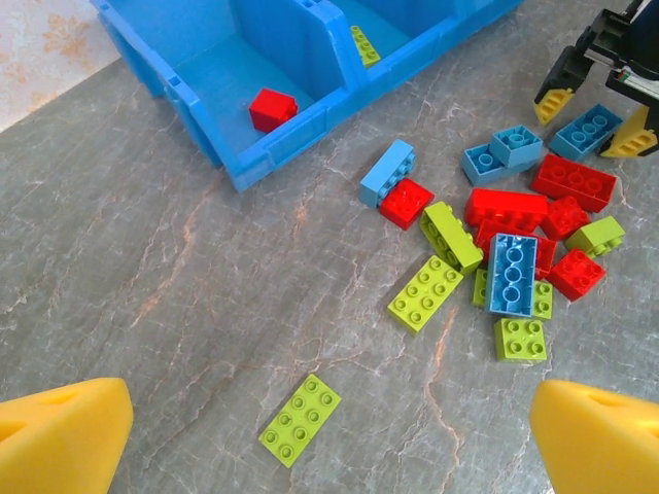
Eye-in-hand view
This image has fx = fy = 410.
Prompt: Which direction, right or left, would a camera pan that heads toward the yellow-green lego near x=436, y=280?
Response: Right.

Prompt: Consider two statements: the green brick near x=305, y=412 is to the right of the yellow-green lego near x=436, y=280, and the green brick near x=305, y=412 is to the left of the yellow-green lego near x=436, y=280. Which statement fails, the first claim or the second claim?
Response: The first claim.

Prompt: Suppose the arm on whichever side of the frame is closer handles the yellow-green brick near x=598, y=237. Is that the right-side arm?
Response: Yes.

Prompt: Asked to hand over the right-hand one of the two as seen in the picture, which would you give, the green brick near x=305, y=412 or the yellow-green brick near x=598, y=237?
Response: The yellow-green brick.

